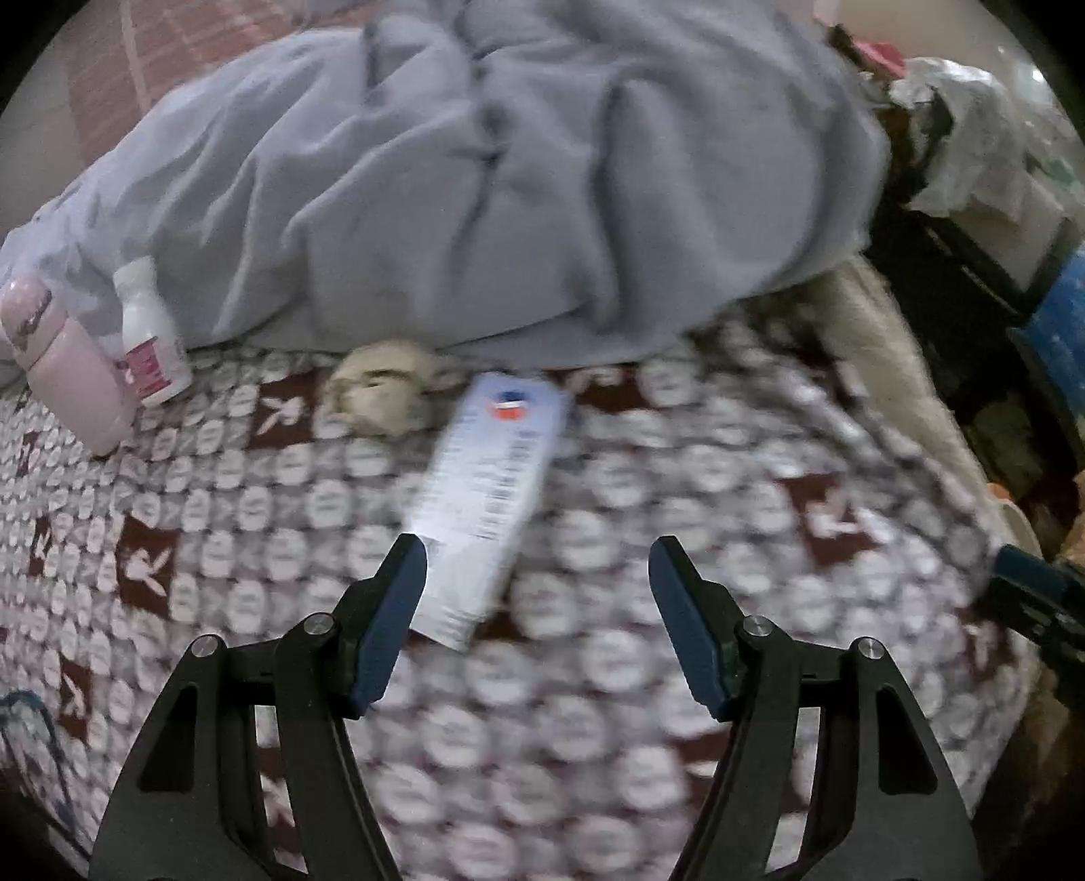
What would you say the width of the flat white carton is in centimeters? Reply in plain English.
4.8 cm

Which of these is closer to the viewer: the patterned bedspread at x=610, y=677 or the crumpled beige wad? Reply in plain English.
The patterned bedspread is closer.

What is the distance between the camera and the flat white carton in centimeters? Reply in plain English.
Around 16.7 cm.

